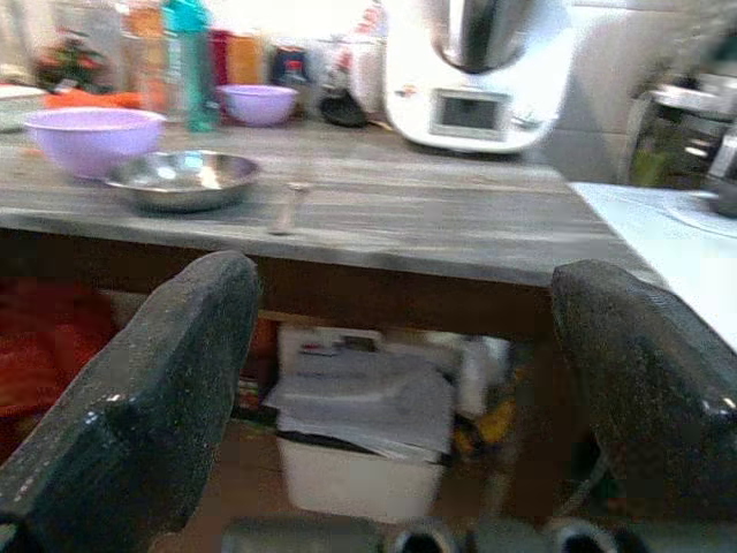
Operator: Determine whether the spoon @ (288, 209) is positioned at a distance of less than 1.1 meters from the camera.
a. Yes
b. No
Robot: a
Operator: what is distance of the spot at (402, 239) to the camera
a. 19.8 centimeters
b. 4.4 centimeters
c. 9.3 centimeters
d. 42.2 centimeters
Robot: d
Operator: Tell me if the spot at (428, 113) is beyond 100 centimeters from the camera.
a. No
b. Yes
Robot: a
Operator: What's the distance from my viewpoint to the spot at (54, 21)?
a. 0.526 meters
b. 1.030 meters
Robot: b
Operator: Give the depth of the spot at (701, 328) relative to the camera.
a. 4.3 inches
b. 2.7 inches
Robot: b
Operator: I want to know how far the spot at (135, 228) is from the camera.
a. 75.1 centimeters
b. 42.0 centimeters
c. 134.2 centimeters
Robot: b
